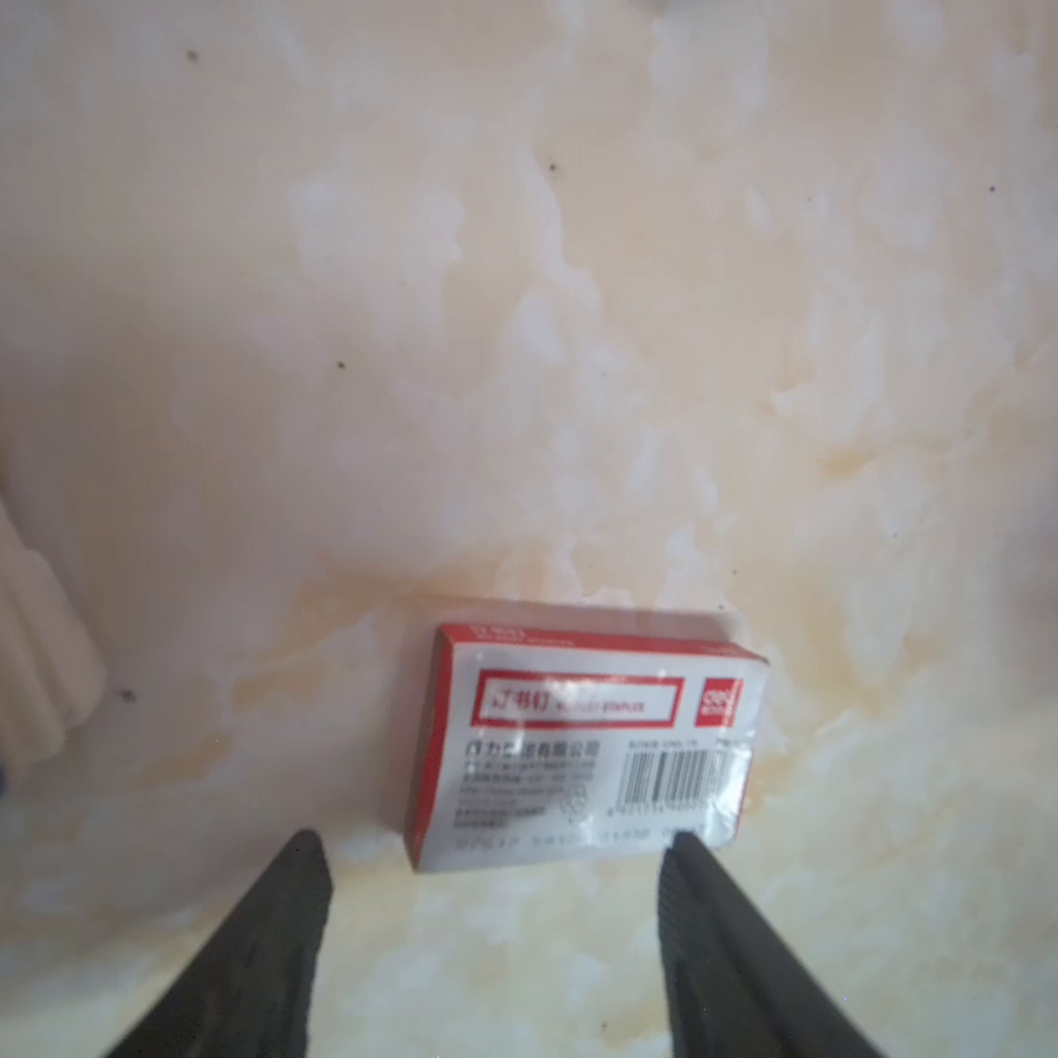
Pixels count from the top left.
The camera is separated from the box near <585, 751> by 10.9 centimetres.
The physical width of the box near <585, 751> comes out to 4.0 centimetres.
